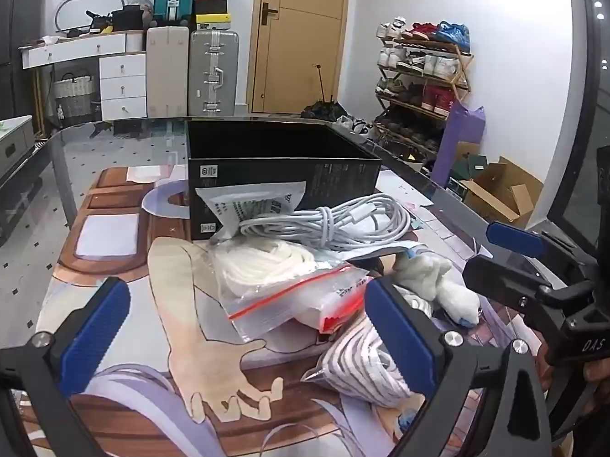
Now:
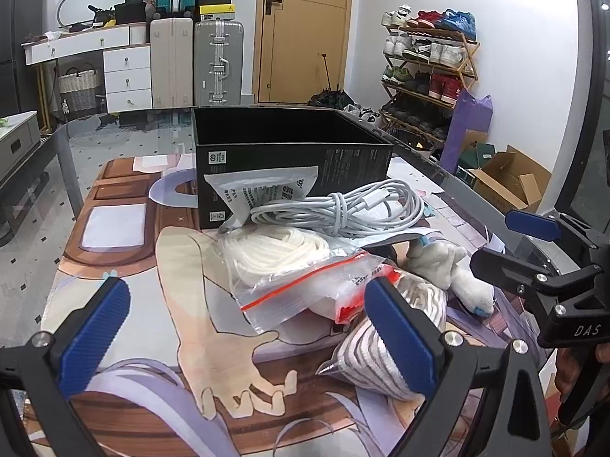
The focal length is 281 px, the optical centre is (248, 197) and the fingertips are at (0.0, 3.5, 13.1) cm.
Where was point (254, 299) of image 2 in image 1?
[241, 308]
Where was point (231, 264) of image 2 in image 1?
[220, 275]
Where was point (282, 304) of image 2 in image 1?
[269, 314]
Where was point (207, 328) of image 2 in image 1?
[197, 336]
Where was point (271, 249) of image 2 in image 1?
[259, 261]
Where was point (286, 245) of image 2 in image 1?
[274, 257]
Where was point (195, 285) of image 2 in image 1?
[186, 294]
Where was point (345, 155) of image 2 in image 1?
[334, 169]
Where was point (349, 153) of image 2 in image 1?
[337, 167]
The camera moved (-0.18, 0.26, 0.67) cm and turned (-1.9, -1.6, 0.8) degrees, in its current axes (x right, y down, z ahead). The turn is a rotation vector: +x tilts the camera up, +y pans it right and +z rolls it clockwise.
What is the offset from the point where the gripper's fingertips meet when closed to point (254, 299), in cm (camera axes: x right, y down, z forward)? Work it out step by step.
Match in image 1: (241, 308)
Lens distortion: small
Corrected for the turn = (241, 308) rotated by (1.9, 1.6, -0.8) degrees = (250, 297)
Disparity in x = 250 - 254 = -4 px, too small to triangulate
Depth ≈ 11.9 cm
Right of the camera ≈ 0.3 cm
Down from the camera ≈ 4.5 cm
From the fingertips = (right, down, depth) - fingertips = (0.3, 4.5, 11.9) - (0.0, 3.5, 13.1) = (0.3, 1.0, -1.2) cm
Would closing now pinch that exact spot? yes
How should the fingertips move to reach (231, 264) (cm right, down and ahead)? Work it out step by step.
Match in image 1: (220, 275)
Lens distortion: small
Corrected for the turn = (220, 275) rotated by (1.9, 1.6, -0.8) degrees = (229, 265)
Disparity in x = 229 - 231 = -2 px, too small to triangulate
Depth ≈ 16.0 cm
Right of the camera = (x - centre x) * depth / focal length = (231 - 248) * 16.0 / 281 = -1.0 cm
Down from the camera = (y - centre y) * depth / focal length = (264 - 197) * 16.0 / 281 = 3.8 cm
From the fingertips = (right, down, depth) - fingertips = (-1.0, 3.8, 16.0) - (0.0, 3.5, 13.1) = (-1.0, 0.3, 2.9) cm
Would closing now pinch that exact spot? no
